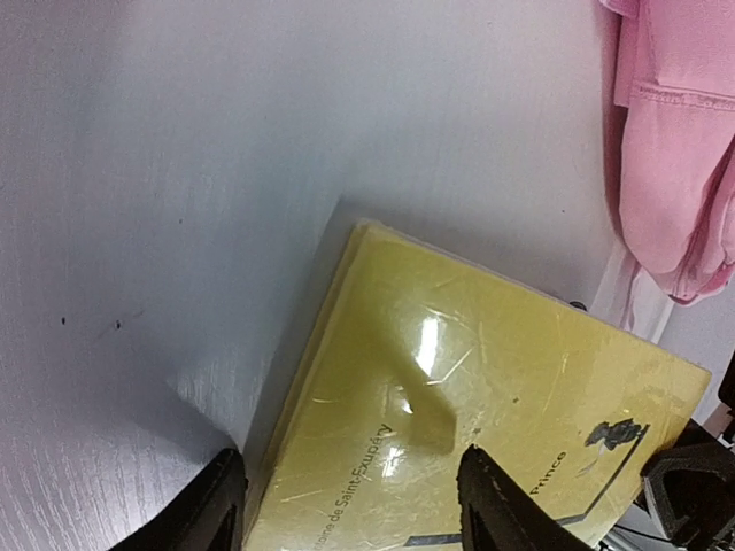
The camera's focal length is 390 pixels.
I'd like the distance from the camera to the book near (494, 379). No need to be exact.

10 centimeters from the camera.

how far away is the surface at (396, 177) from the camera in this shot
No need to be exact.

Close to 9 centimeters.

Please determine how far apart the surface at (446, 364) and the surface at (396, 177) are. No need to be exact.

The distance is about 5 centimeters.

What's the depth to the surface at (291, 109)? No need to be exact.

Estimated at 7 centimeters.

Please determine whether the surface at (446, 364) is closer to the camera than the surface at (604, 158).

yes

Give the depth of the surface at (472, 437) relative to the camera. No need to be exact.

Estimated at 11 centimeters.

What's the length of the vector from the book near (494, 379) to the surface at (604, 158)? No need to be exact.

That's roughly 13 centimeters.

